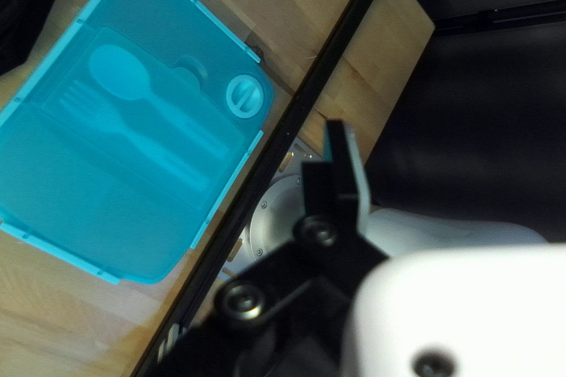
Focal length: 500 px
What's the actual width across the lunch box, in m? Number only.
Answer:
0.24
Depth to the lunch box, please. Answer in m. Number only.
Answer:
0.40
